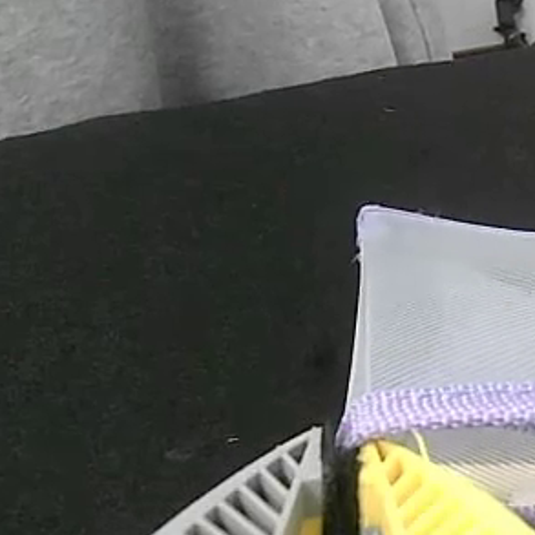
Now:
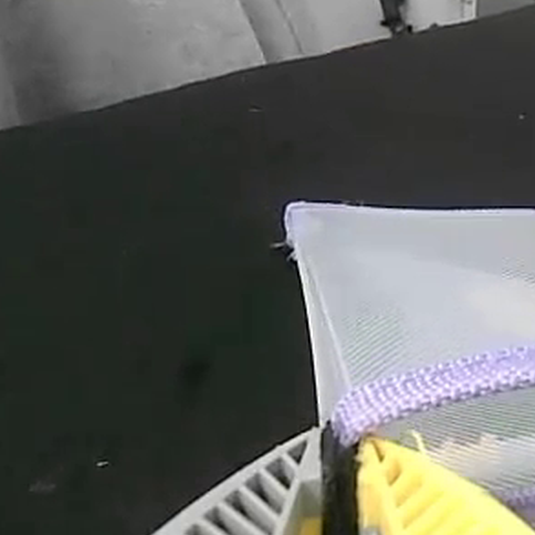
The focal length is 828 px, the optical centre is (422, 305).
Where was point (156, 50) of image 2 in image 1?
[293, 44]
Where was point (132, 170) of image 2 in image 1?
[275, 161]
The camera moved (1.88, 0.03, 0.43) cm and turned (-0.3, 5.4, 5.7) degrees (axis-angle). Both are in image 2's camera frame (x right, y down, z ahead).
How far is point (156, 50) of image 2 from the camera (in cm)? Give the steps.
Same point in image 1: (293, 44)
Lens distortion: small
With the camera's turn undone = (293, 44) rotated by (0.3, -5.4, -5.7) degrees = (185, 52)
Disparity in x = 185 - 156 = 29 px
Pixels from centre = 185 - 422 = -237 px
Depth = (focal length * move right - pixels from centre * move ahead) / disparity = (828 * 1.88 - (-237) * 0.43) / 29 = (1556.64 - (-101.91)) / 29 = 1658.55 / 29 = 57.2 cm
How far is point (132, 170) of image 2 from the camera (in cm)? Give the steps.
Same point in image 1: (275, 161)
Lens distortion: small
With the camera's turn undone = (275, 161) rotated by (0.3, -5.4, -5.7) degrees = (179, 173)
Disparity in x = 179 - 132 = 47 px
Pixels from centre = 179 - 422 = -243 px
Depth = (focal length * move right - pixels from centre * move ahead) / disparity = (828 * 1.88 - (-243) * 0.43) / 47 = (1556.64 - (-104.49)) / 47 = 1661.13 / 47 = 35.3 cm
